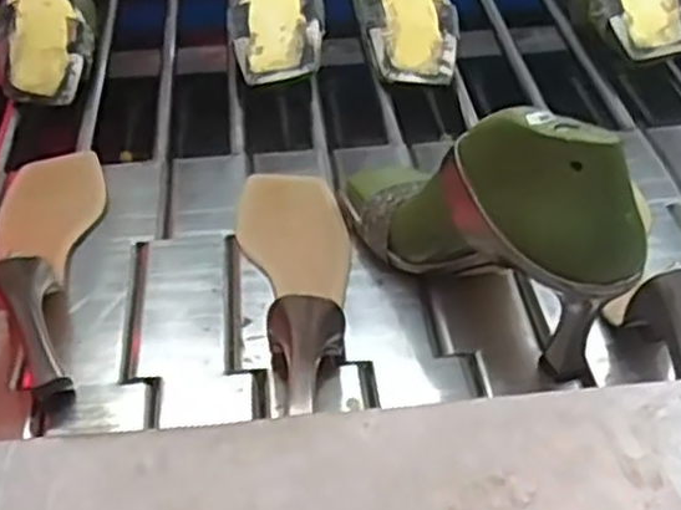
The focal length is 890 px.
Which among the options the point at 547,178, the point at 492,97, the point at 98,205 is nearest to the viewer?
the point at 547,178

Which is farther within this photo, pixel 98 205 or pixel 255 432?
pixel 98 205

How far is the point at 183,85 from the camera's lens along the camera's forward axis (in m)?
1.100

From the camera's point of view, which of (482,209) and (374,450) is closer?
(374,450)

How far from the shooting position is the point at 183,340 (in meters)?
0.556

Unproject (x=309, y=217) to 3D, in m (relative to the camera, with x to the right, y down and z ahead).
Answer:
(-0.022, -0.027, 0.628)

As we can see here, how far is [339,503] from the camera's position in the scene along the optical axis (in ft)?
1.348

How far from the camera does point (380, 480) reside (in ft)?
1.372

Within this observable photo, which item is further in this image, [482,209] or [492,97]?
[492,97]

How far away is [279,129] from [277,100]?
37 mm

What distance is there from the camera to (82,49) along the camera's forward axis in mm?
752

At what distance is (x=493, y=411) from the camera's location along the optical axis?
0.439m

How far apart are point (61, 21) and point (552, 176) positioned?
48.3cm

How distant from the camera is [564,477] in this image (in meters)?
0.423

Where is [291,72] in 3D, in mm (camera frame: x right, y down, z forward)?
(-42, -157, 756)

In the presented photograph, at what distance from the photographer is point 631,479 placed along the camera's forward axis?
42.5 cm

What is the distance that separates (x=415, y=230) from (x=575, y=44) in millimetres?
380

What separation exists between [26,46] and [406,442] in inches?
20.27

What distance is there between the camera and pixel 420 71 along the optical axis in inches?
30.30

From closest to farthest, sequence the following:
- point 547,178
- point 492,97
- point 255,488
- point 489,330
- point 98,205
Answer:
point 255,488
point 547,178
point 489,330
point 98,205
point 492,97

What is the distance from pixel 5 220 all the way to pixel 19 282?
14.0 centimetres

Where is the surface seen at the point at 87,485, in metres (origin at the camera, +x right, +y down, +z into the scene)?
(-0.118, 0.108, 0.413)

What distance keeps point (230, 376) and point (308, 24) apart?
35.7 cm
